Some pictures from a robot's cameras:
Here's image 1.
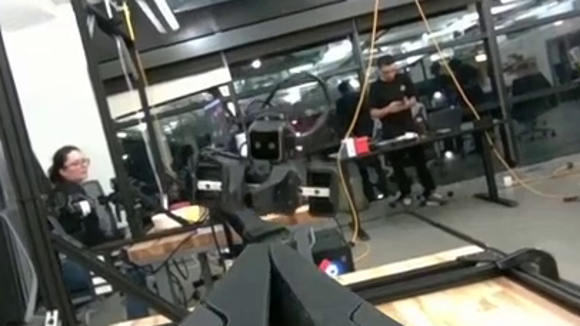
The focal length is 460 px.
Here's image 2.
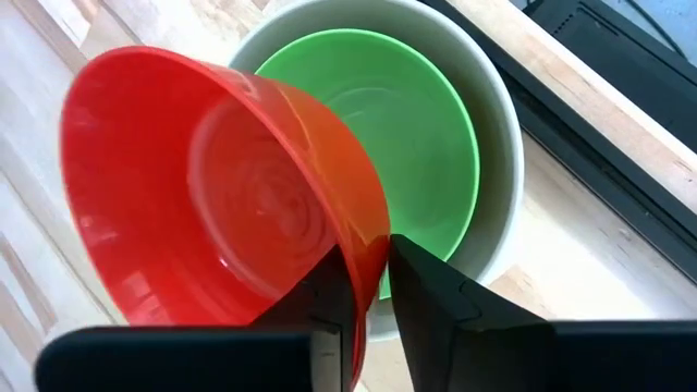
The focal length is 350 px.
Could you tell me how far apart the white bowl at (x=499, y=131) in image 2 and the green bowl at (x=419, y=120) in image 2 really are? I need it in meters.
around 0.06 m
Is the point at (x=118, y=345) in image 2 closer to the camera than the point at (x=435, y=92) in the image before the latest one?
yes
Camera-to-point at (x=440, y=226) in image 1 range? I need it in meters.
around 4.63 m
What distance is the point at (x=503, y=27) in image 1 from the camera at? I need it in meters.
around 5.14 m
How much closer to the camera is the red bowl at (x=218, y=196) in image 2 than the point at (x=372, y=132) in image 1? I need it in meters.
4.99 m
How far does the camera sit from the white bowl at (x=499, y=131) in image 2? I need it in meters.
around 0.13 m
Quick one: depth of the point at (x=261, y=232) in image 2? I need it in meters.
around 0.14 m
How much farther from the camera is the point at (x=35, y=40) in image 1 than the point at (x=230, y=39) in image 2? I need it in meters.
3.15 m
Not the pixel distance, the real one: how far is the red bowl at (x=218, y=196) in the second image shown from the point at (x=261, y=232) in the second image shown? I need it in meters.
around 0.02 m
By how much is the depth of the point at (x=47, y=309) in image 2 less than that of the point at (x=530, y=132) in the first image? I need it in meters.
4.86 m
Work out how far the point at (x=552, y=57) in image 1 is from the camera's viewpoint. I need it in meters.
around 5.17 m
